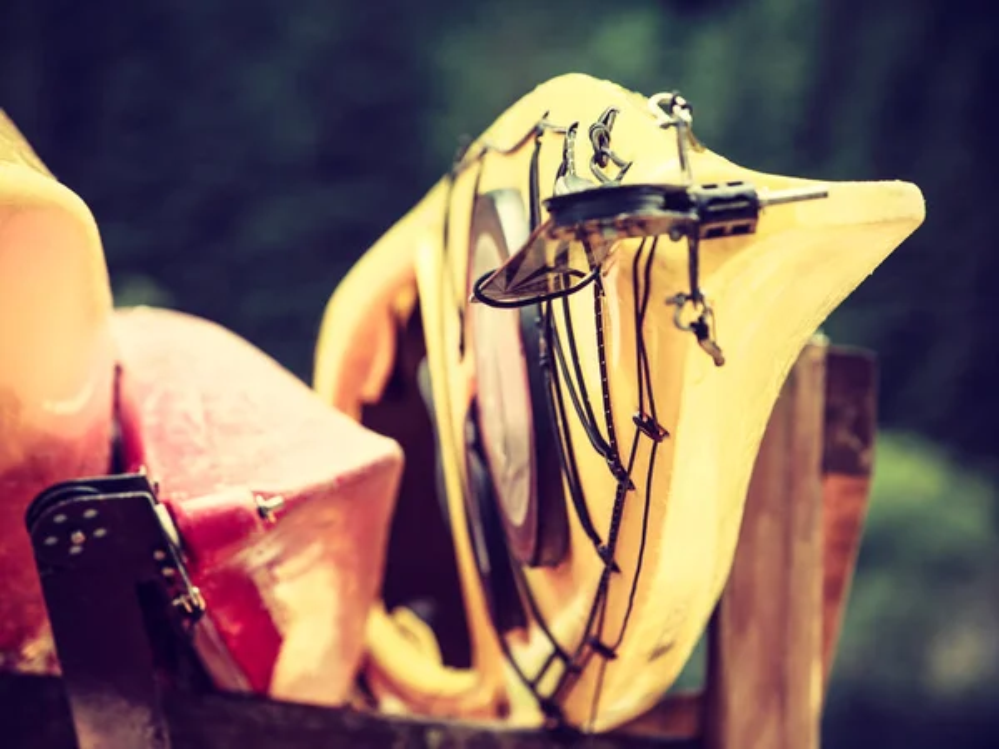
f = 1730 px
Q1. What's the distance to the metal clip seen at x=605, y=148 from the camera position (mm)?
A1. 1381

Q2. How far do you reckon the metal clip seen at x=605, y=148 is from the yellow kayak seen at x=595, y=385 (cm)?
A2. 20.5

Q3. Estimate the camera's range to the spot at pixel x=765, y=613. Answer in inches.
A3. 67.7

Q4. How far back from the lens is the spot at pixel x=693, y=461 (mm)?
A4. 1377

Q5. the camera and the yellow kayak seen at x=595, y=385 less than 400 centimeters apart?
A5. Yes

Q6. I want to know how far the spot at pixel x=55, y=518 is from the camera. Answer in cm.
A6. 149.8

